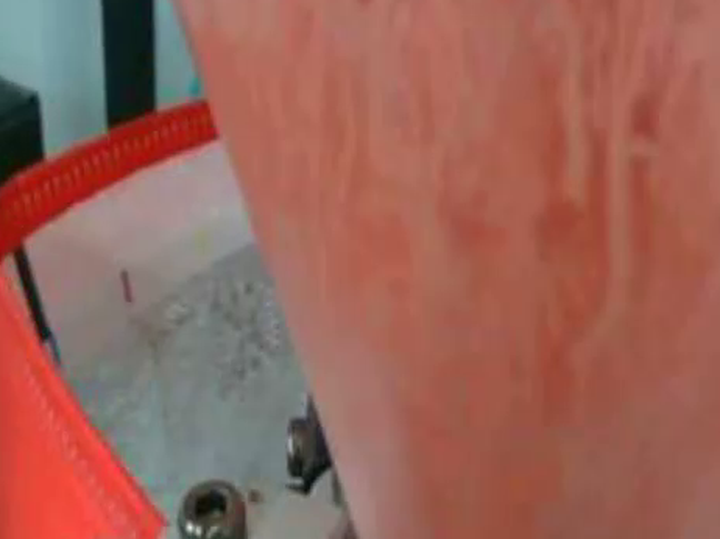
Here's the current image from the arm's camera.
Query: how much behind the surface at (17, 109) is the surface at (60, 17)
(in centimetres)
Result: ~22.1 centimetres
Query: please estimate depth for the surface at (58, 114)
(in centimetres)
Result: ~82.9 centimetres
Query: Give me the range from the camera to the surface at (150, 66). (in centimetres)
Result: ~82.0 centimetres
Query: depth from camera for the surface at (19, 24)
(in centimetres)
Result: ~75.4 centimetres
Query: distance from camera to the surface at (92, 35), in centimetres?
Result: ~85.2 centimetres
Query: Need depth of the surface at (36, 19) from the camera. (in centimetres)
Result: ~77.4 centimetres
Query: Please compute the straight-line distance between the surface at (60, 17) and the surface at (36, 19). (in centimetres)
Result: ~3.1 centimetres
